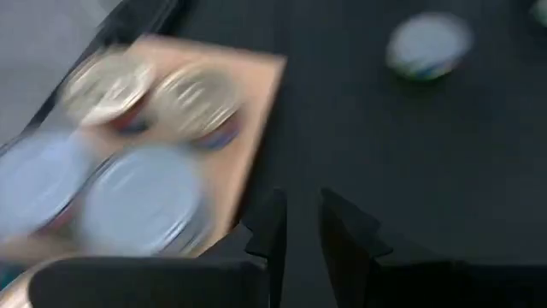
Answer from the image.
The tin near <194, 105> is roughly 0.088 m across.
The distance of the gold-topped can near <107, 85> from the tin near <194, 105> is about 0.093 m.
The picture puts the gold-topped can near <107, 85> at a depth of 0.271 m.
